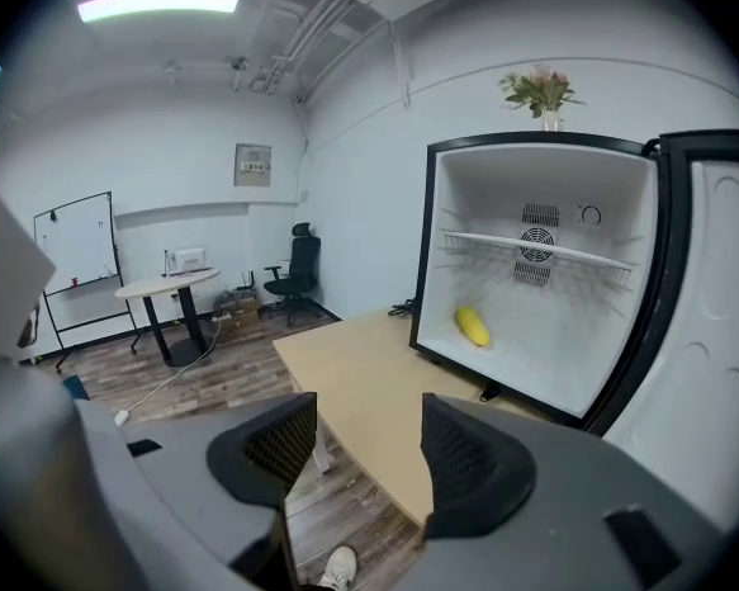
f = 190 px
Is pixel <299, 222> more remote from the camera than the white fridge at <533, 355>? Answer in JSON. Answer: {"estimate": true}
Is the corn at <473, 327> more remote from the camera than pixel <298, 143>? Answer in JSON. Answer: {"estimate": false}
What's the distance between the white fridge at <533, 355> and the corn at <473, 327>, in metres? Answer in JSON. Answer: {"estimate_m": 0.168}
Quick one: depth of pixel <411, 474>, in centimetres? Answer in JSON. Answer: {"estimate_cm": 19.7}
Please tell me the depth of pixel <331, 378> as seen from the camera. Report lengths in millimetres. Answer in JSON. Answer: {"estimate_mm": 378}
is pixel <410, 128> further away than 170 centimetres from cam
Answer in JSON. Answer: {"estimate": false}
